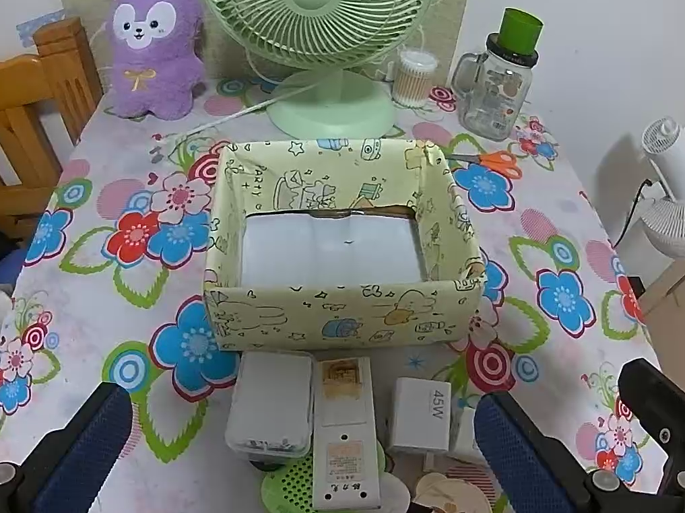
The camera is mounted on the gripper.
**Question:** In the picture, is moving to the purple plush toy from the centre a move towards or away from the left edge?
**Answer:** towards

**Question:** If the robot grabbed at the view's centre and missed the purple plush toy, which way should the next attempt move, right or left?
**Answer:** left

